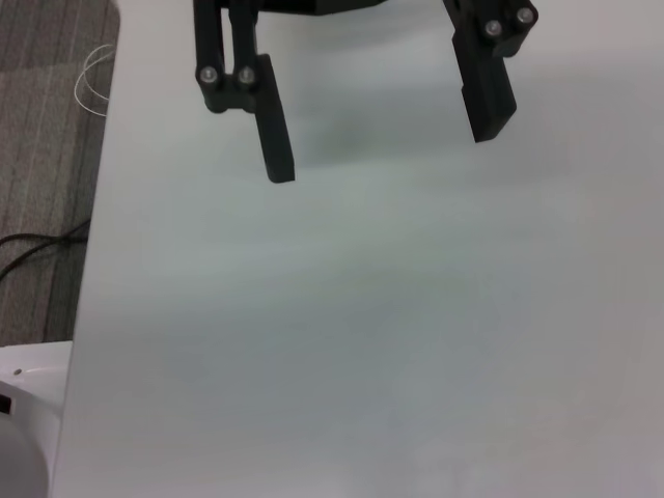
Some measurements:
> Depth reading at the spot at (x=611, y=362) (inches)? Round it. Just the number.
9
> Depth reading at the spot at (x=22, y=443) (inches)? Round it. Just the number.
24
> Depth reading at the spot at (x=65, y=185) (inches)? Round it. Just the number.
48
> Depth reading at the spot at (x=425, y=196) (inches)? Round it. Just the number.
10
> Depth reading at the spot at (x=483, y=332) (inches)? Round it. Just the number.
9
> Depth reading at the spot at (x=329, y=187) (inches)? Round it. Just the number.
11
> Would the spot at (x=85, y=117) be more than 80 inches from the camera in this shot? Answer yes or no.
No.
